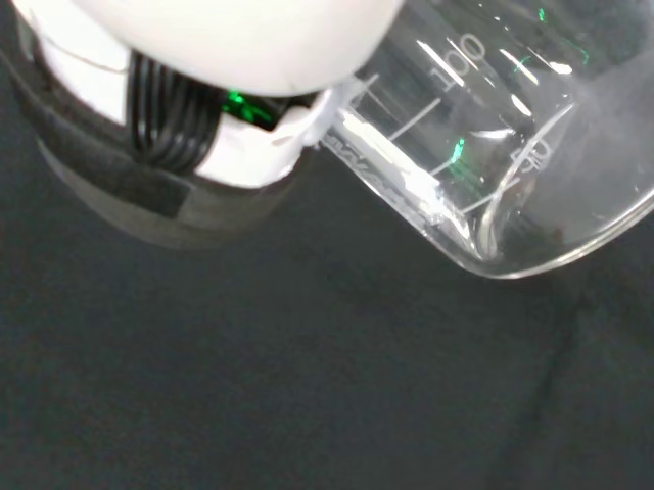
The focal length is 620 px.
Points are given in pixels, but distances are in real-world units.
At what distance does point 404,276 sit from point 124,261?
11.1 centimetres

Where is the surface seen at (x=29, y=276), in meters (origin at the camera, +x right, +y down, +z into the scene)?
(-0.099, 0.010, 0.208)

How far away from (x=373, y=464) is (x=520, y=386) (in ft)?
0.25

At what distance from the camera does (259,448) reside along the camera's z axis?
0.723ft

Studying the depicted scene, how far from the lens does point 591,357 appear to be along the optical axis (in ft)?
0.93

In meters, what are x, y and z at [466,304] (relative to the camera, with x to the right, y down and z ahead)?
(0.058, 0.025, 0.268)

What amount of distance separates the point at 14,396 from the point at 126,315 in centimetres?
4.1

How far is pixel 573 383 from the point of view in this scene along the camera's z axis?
0.908 feet

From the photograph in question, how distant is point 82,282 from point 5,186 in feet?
0.14

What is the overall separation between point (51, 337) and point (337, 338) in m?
0.10

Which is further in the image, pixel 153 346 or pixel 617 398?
pixel 617 398

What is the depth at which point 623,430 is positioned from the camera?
0.28m

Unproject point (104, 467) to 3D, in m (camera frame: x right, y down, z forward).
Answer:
(-0.072, 0.071, 0.201)

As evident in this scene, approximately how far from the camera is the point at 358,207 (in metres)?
0.26

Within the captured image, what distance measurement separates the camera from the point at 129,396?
0.21 m

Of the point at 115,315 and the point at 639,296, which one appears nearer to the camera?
the point at 115,315

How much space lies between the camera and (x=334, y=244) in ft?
0.83

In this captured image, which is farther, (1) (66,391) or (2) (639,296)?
(2) (639,296)

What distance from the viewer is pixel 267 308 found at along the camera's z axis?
235 mm

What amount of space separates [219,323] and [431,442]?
9.5cm

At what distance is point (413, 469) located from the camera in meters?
0.24
